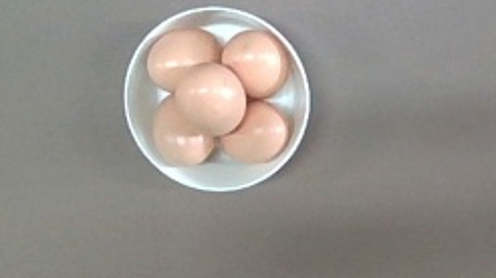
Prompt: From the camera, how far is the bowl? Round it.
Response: 52 centimeters

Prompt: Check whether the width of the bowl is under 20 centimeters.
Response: yes

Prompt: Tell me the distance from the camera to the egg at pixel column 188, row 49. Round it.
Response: 50 centimeters

